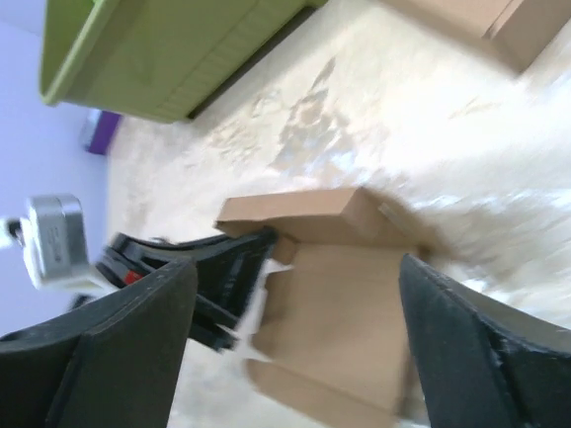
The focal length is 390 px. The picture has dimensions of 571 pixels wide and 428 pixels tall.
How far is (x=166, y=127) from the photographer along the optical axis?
594 mm

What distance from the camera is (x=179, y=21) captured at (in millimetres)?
351

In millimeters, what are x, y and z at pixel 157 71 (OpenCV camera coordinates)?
(-133, -149, 411)

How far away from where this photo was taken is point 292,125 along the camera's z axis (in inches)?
14.87

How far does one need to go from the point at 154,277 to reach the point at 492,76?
0.769ft

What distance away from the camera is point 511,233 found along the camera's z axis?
0.722 ft

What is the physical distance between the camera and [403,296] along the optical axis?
0.14 meters

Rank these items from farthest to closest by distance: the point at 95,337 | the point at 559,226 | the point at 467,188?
the point at 467,188 > the point at 559,226 > the point at 95,337

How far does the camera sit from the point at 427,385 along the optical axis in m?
0.12

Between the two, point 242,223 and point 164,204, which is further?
point 164,204

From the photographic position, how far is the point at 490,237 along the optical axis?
8.99 inches

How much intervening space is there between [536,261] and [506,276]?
18 millimetres

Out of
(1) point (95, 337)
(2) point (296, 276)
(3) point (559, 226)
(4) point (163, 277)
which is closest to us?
(1) point (95, 337)

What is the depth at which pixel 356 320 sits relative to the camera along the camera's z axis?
0.914 ft

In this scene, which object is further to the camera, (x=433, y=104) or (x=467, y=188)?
(x=433, y=104)

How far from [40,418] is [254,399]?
33.8cm

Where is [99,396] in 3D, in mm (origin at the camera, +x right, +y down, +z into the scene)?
(-38, 37, 80)

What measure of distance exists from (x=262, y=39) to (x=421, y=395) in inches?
13.69

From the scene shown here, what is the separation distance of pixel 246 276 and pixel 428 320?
204 mm

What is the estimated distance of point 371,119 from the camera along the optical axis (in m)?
0.31

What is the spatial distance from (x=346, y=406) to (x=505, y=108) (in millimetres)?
218

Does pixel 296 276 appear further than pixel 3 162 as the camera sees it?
No

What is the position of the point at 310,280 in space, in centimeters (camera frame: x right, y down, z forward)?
(2.1, 5.5, 32.0)
